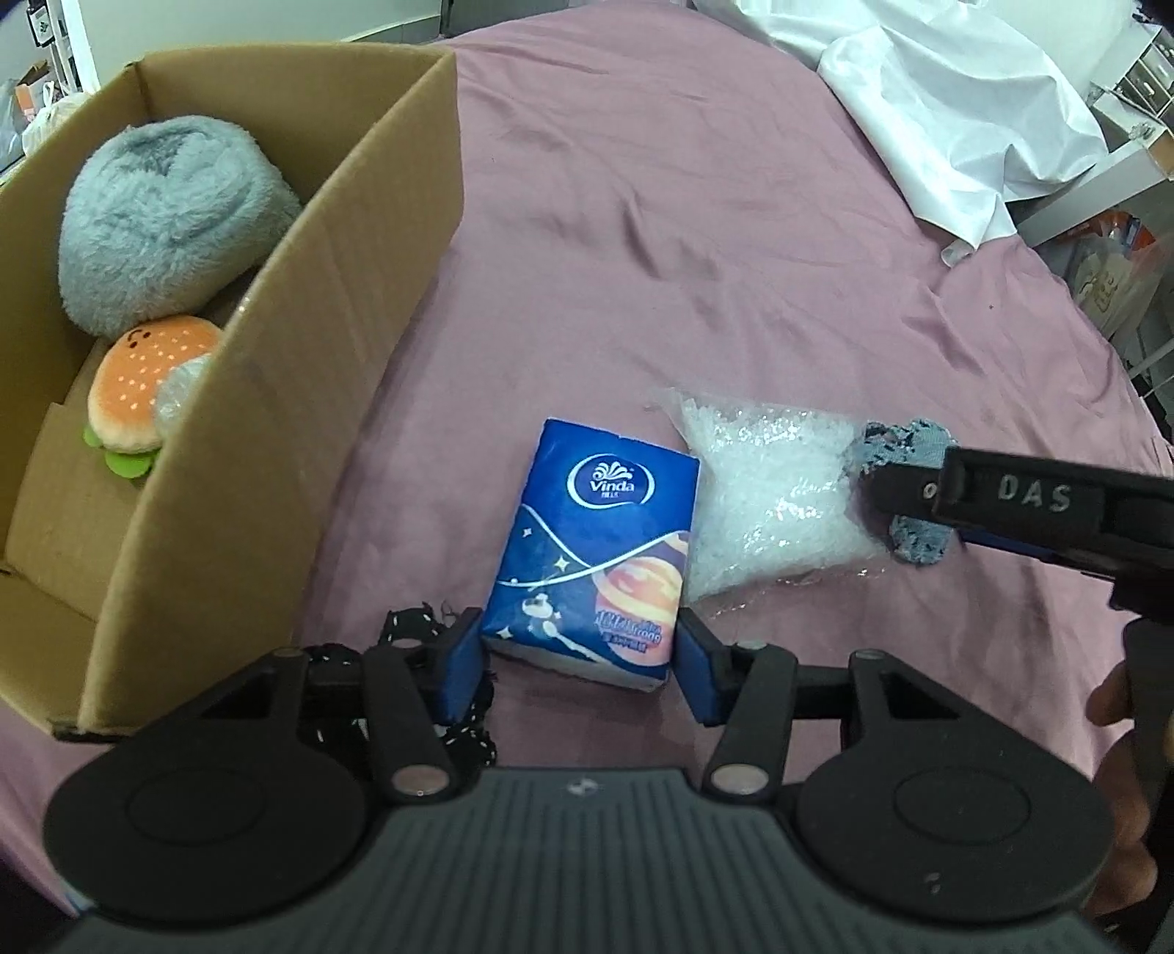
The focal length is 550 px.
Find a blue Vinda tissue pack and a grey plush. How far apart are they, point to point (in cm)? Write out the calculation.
Blue Vinda tissue pack: at (594, 557), depth ≈ 13.8 cm
Grey plush: at (169, 219), depth ≈ 11.6 cm
Offset across the image ≈ 16.3 cm
Depth offset = 13.8 - 11.6 = 2.2 cm
Total distance = sqrt(offset across the image^2 + depth offset^2) = sqrt(16.3^2 + 2.2^2) = 16.4 cm
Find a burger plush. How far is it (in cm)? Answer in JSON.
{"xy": [139, 388], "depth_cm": 13.1}
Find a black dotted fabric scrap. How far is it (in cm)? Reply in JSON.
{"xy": [417, 624], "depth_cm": 15.1}
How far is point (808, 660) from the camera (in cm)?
16.9
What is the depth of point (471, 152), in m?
0.23
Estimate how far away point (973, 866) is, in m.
0.04
